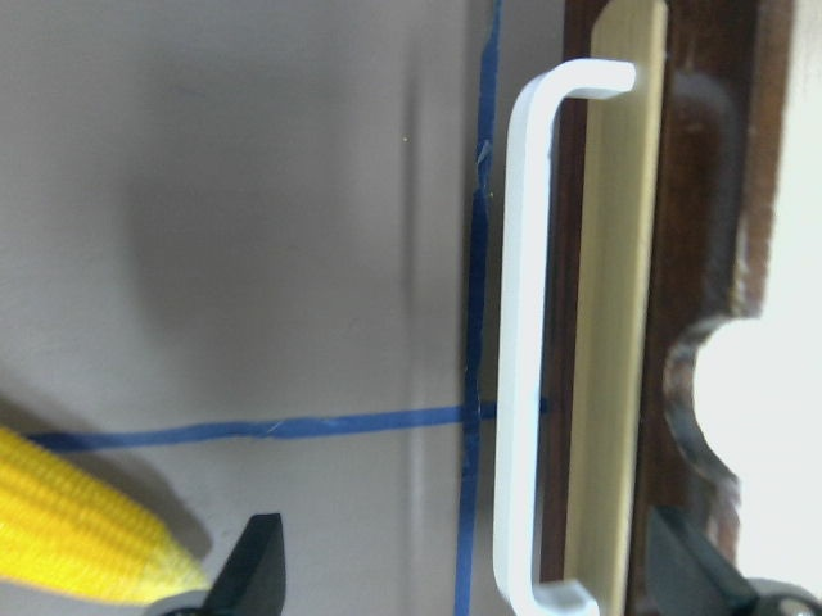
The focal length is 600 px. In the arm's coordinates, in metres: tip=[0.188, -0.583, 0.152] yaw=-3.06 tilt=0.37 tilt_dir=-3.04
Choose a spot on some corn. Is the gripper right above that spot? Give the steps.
Corn: pixel (75, 539)
Spot straight below the gripper: (330, 395)
Gap right in the image ≈ -0.111 m
Gap up in the image ≈ -0.036 m
Image right, in the arm's axes = (cos(yaw), sin(yaw)) = (cos(-3.06), sin(-3.06)) = (-0.997, -0.082)
Image up, in the arm's axes = (-sin(yaw), cos(yaw)) = (0.082, -0.997)
Move = gap right * image right + gap up * image up = -0.111 * (-0.997, -0.082) + (-0.036) * (0.082, -0.997) = (0.108, 0.045) m
New position = tip + move = (0.188, -0.583) + (0.108, 0.045) = (0.296, -0.538) m
Distance to move = sqrt(0.108^2 + 0.045^2) = 0.117 m
Lined up (within 0.02 m)? 0.117 >= 0.02, so no
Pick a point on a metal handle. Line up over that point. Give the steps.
Metal handle: pixel (578, 77)
Spot straight below the gripper: (330, 395)
Gap right in the image ≈ 0.041 m
Gap up in the image ≈ 0.120 m
Image right, in the arm's axes = (cos(yaw), sin(yaw)) = (cos(-3.06), sin(-3.06)) = (-0.997, -0.082)
Image up, in the arm's axes = (-sin(yaw), cos(yaw)) = (0.082, -0.997)
Move = gap right * image right + gap up * image up = 0.041 * (-0.997, -0.082) + 0.120 * (0.082, -0.997) = (-0.031, -0.123) m
New position = tip + move = (0.188, -0.583) + (-0.031, -0.123) = (0.157, -0.706) m
Distance to move = sqrt((-0.031)^2 + (-0.123)^2) = 0.127 m
Lined up to begin with (within 0.02 m)? 0.127 >= 0.02, so no
